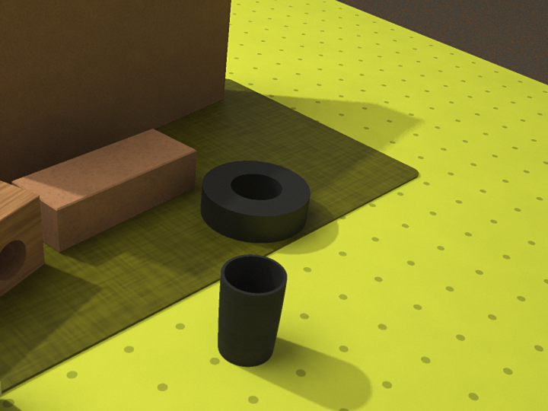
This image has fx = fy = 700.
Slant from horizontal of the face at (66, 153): 90°
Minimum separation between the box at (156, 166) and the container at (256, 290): 0.104 meters
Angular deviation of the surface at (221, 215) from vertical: 0°
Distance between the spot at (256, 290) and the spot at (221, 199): 0.091 meters
